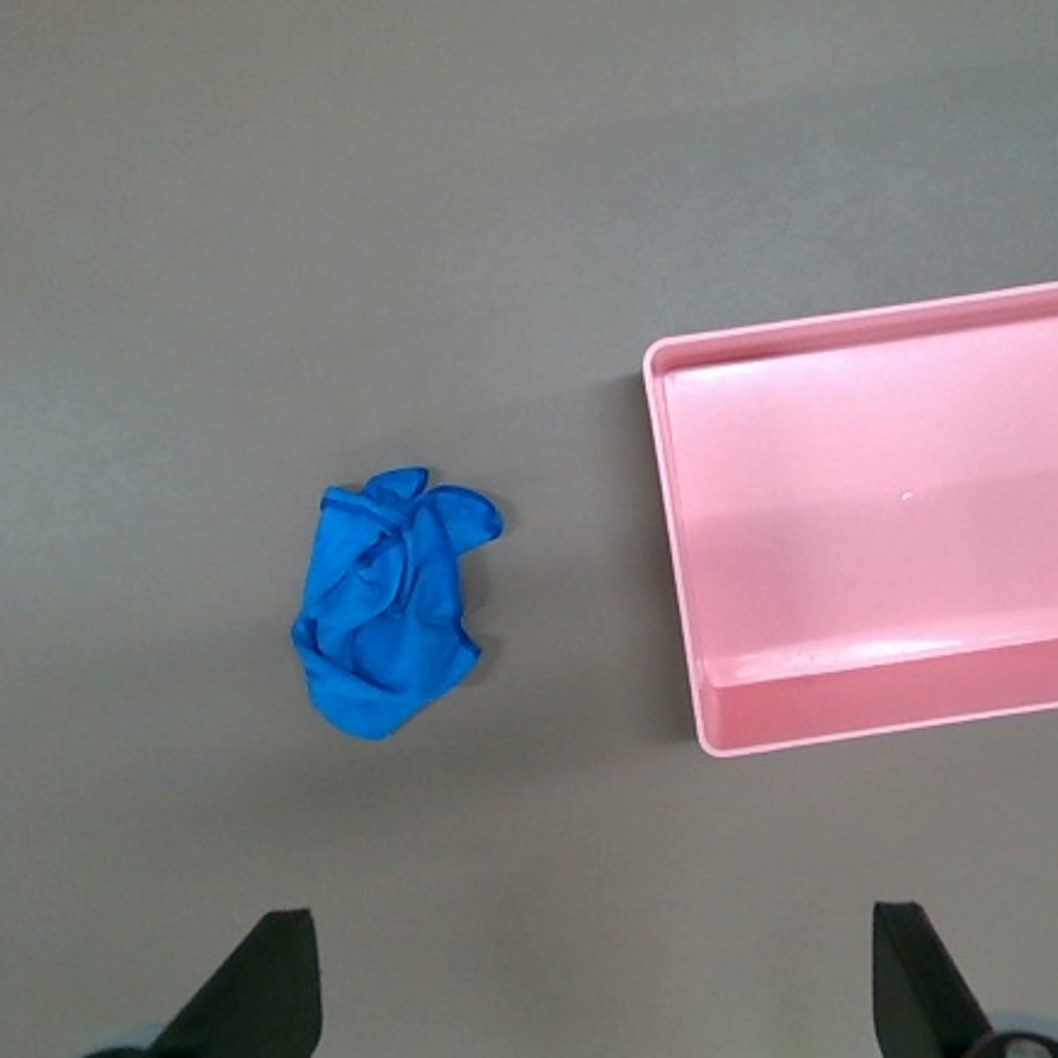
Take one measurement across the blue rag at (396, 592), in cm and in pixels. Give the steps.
Real size ≈ 17.9 cm
Opposite edges: (364, 736), (425, 468)
Size in the image = sqrt((425 - 364)^2 + (736 - 468)^2) = 275 px
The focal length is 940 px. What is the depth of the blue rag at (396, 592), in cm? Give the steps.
Distance = focal length * real size / size in the image = 940 * 17.9 / 275 = 61.2 cm
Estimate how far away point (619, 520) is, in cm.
62.5
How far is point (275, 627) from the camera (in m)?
0.64
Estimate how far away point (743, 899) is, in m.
0.68
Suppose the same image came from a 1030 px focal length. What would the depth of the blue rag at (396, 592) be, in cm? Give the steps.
Distance = focal length * real size / size in the image = 1030 * 17.9 / 275 = 67.0 cm
